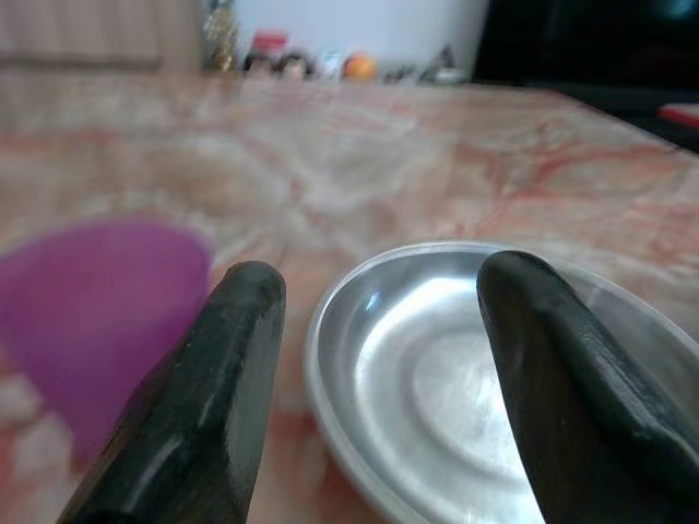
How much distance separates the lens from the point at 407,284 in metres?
0.269

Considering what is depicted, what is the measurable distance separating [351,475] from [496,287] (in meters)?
0.099

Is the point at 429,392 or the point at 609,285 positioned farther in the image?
the point at 609,285

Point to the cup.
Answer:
[104, 307]

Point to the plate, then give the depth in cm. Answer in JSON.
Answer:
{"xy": [470, 372], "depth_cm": 23.6}

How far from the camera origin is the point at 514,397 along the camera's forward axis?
8.4cm

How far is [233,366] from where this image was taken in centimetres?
6.3

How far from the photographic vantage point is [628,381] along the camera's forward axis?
6.1 centimetres

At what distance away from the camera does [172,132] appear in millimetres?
528

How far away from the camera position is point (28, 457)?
0.604ft

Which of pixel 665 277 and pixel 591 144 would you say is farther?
pixel 591 144

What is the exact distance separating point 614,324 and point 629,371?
0.722ft

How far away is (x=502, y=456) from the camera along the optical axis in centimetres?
19.7

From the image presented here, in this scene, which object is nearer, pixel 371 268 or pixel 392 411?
pixel 392 411

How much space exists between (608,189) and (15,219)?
0.561m

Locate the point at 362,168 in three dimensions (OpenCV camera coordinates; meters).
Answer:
(0.008, -0.101, 0.475)

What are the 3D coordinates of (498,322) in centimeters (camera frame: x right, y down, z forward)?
(3.1, 1.3, 9.4)

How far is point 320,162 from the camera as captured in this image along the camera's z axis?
1.577ft

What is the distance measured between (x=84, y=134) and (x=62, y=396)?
0.455 meters
